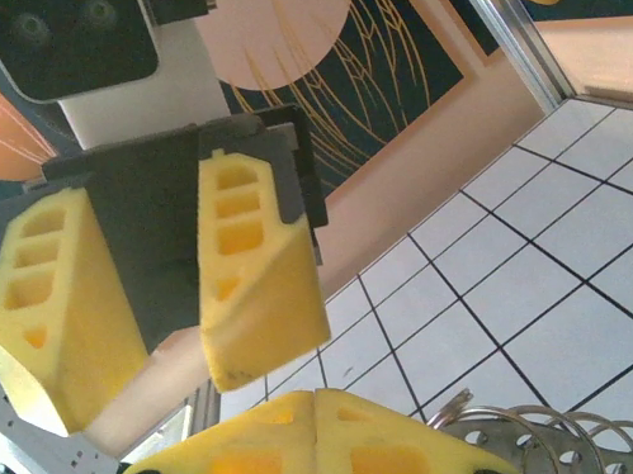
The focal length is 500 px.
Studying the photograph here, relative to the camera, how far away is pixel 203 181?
130 mm

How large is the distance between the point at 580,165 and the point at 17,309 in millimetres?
627

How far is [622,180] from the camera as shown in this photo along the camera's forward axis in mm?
532

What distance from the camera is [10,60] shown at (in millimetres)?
133

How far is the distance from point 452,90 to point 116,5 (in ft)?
2.287

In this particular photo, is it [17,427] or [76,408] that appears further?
[17,427]

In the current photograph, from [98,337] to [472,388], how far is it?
429mm

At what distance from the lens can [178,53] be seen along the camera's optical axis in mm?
152

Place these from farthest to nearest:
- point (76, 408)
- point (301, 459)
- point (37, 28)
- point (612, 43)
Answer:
point (612, 43)
point (37, 28)
point (76, 408)
point (301, 459)

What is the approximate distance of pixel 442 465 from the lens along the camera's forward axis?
0.065 metres

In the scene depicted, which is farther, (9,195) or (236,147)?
(9,195)

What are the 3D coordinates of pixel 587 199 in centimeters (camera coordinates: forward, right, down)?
(54.8, 29.5, -4.1)

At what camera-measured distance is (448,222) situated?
2.337 ft

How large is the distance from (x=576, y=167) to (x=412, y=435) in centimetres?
61.5

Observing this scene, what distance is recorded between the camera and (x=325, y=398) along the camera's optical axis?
8.5 cm

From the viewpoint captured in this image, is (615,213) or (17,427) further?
(615,213)

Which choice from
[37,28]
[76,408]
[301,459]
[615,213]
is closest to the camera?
[301,459]

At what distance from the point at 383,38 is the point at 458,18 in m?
0.112

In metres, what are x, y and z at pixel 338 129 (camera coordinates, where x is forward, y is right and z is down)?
(0.761, 0.033, -0.163)

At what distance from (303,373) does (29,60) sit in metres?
0.615

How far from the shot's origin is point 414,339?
0.586 meters

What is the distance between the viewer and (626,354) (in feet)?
1.301

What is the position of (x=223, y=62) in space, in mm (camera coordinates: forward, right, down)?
(708, -132, -248)
